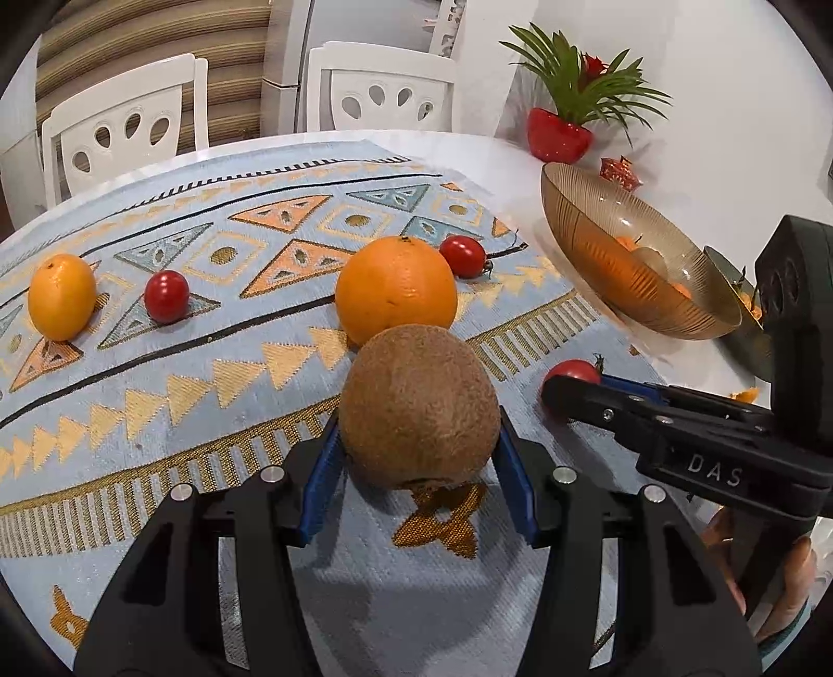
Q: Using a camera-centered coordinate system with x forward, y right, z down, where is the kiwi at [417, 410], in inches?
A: (3.3, 0.0, 0.8)
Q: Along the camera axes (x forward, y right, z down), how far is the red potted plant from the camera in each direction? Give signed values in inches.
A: (17.0, 13.5, -19.0)
